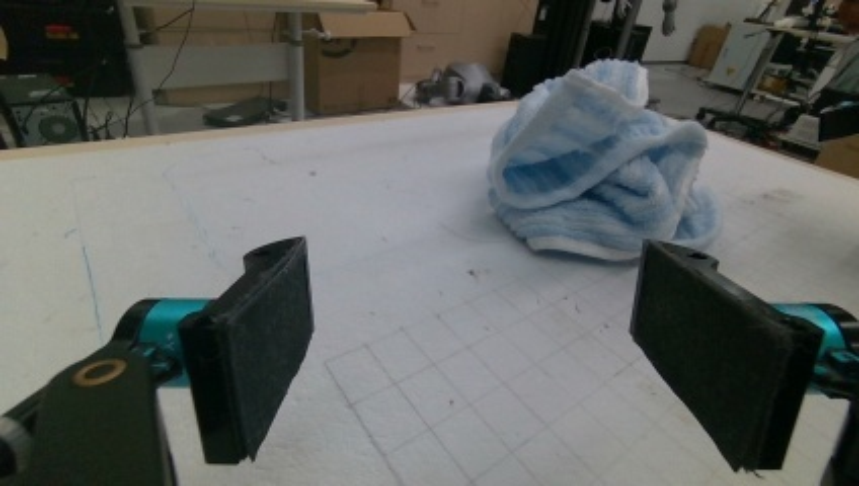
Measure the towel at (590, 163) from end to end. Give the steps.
Real span ≈ 13.1 cm
Endpoints: (490, 181), (706, 144)
Span in the image = √((706 - 490)² + (181 - 144)²) = 219 px
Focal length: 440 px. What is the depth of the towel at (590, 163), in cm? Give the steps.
Depth = focal length × real span / span in the image = 440 × 13.1 / 219 = 26.3 cm
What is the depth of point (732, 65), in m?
3.57
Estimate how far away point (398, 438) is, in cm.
15.7
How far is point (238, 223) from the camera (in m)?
0.26
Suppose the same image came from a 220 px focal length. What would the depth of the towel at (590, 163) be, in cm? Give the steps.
Depth = focal length × real span / span in the image = 220 × 13.1 / 219 = 13.2 cm
